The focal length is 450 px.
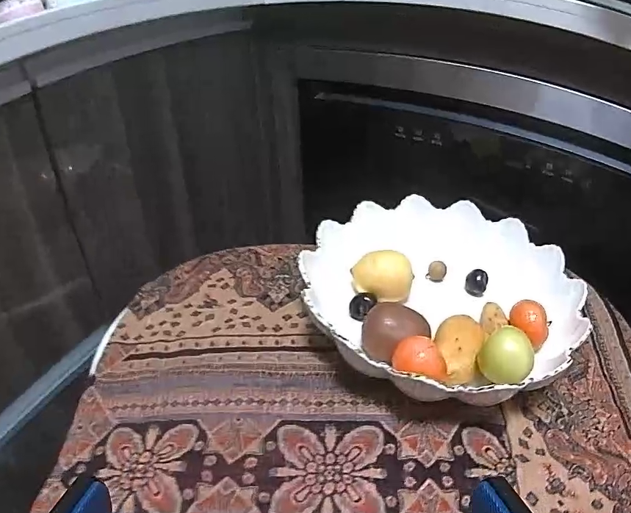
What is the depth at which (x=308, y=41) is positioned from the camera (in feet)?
2.100

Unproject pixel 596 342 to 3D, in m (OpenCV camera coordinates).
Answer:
(0.310, 0.077, 0.420)

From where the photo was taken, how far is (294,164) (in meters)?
0.773

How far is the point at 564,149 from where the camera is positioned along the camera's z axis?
520 mm

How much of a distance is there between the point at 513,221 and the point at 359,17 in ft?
1.147

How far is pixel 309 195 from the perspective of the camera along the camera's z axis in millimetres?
792

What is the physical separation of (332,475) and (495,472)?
0.130 metres

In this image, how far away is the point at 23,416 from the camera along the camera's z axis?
0.432 metres

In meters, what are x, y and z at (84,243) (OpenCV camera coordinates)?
(-0.268, -0.025, 0.482)

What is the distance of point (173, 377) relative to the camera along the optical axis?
38.9cm

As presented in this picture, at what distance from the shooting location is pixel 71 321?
1.598 ft

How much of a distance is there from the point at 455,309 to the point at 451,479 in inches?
7.84

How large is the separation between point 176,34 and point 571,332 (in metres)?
0.558

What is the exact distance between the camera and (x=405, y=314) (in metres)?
0.382

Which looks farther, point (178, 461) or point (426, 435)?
point (426, 435)

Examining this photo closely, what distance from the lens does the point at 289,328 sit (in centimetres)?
44.9

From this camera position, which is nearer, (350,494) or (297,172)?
(350,494)

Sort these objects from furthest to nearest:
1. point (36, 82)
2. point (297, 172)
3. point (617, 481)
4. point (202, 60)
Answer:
point (297, 172), point (202, 60), point (36, 82), point (617, 481)

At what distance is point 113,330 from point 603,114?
0.640 m

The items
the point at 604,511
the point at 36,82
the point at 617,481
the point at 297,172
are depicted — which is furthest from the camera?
the point at 297,172

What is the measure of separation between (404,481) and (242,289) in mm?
284

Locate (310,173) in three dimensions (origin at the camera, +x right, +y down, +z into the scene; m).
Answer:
(-0.008, -0.142, 0.766)

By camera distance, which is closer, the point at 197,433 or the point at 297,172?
the point at 197,433
